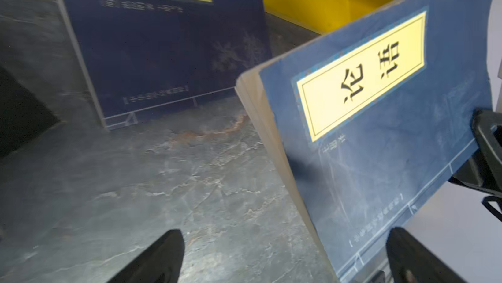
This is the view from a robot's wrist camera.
Does the right side of the frame lie nearer to the book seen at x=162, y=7 than the left side does?
no
Splitting the photo down the middle, which half would be safe to throw away if the book is needed, left or right?
right
